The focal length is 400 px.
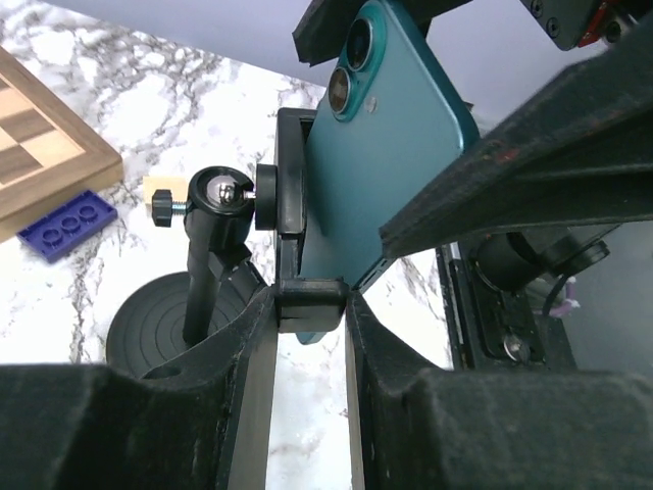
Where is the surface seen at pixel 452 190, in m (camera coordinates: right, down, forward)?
(0.027, -0.013, 0.088)

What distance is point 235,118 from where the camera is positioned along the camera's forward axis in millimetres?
448

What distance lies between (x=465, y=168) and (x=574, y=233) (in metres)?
0.296

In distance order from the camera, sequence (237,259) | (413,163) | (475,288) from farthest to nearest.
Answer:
1. (475,288)
2. (237,259)
3. (413,163)

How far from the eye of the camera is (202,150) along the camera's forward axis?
40.8 centimetres

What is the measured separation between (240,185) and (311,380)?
0.680 ft

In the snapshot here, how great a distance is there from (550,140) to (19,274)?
0.347 meters

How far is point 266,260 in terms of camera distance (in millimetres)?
365

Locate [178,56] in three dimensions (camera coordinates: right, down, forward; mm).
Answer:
(-181, -230, 473)

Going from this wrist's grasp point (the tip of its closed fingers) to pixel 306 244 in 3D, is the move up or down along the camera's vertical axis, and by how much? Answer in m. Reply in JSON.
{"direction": "up", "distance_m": 0.021}

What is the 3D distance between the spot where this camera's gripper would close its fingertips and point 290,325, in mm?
15

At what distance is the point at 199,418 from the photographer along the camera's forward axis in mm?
58

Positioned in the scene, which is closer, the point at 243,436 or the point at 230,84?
the point at 243,436

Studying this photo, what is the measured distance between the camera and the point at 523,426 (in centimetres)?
3.1

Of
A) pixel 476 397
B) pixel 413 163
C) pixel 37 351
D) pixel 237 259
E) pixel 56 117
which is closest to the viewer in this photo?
pixel 476 397

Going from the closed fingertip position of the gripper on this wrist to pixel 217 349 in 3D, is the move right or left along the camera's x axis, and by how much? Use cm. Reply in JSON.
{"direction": "left", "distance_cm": 1.9}

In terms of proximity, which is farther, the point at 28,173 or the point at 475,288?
the point at 475,288

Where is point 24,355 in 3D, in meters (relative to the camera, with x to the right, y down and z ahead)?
(-0.204, 0.071, 0.265)

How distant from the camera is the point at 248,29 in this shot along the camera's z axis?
20.23 inches

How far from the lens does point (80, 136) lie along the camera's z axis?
1.117 feet

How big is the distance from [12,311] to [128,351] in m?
0.090

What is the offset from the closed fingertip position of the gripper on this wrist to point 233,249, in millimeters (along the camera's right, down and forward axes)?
(-35, -19, 24)

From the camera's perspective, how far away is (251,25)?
0.510 m

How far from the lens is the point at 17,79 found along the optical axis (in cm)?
35.1

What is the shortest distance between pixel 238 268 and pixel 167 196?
0.042 m

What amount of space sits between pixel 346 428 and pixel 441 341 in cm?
12.8

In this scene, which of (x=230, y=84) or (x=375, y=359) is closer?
(x=375, y=359)
